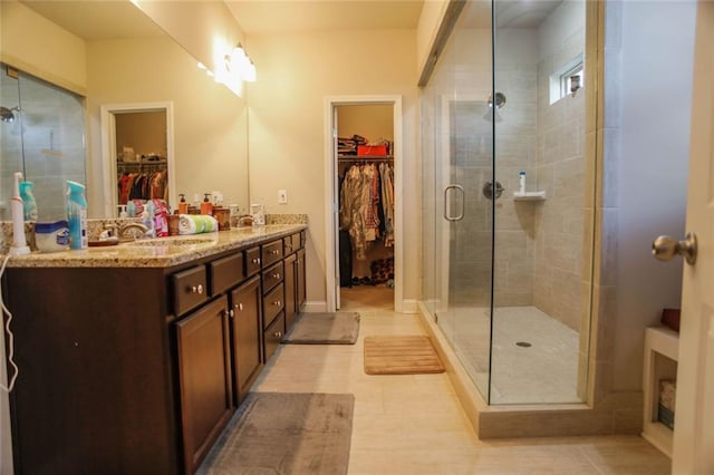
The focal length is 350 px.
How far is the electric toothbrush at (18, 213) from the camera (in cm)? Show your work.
Edges: (20, 172), (19, 255)
Actual span across the view ~ 26.8 cm
Apparent span = sqrt((20 - 19)**2 + (255 - 172)**2) = 83 px
Depth = focal length * actual span / apparent span = 350 * 26.8 / 83 = 113.0 cm
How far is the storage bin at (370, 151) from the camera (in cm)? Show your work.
Edges: (356, 151), (387, 150)
Actual span across the view ~ 37.4 cm
Apparent span = sqrt((387 - 356)**2 + (151 - 150)**2) = 31 px
Depth = focal length * actual span / apparent span = 350 * 37.4 / 31 = 422.3 cm
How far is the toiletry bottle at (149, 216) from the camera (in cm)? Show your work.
Edges: (149, 200), (149, 236)
Actual span across the view ~ 18.7 cm
Apparent span = 236 - 200 = 36 px
Depth = focal length * actual span / apparent span = 350 * 18.7 / 36 = 181.8 cm
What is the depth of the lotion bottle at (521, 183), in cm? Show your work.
Edges: (522, 171), (522, 194)
Actual span across the view ~ 19.9 cm
Apparent span = 194 - 171 = 23 px
Depth = focal length * actual span / apparent span = 350 * 19.9 / 23 = 302.8 cm
